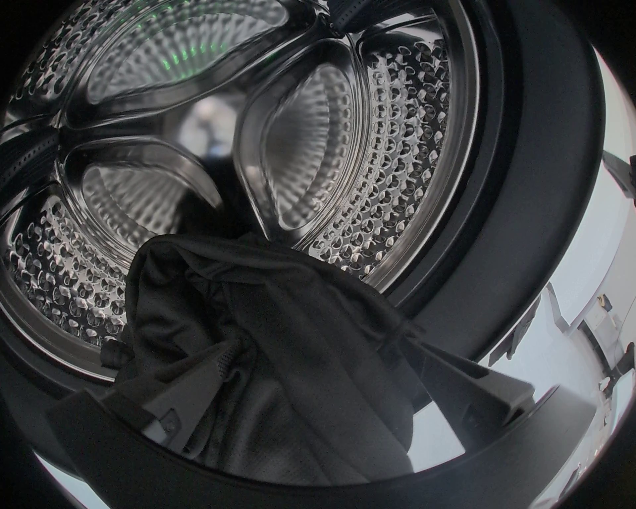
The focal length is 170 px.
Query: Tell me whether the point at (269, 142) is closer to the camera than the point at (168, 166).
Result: no
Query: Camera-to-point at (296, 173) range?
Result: ~0.279 m
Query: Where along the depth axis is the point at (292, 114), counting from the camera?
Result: ~0.211 m
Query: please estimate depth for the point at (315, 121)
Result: ~0.243 m
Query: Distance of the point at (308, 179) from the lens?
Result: ~0.300 m
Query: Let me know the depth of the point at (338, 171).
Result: ~0.300 m
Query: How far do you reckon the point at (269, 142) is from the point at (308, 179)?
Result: ~0.104 m
